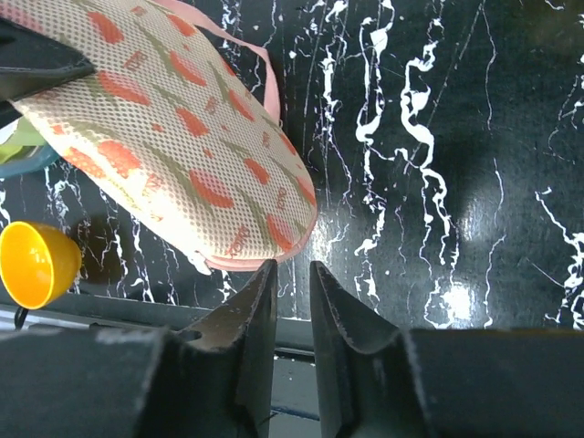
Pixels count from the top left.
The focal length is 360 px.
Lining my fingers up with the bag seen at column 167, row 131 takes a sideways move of 7 cm to the left.
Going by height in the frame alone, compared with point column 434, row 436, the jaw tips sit higher.
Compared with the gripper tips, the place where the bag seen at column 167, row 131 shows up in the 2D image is higher.
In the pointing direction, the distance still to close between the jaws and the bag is 9 cm.
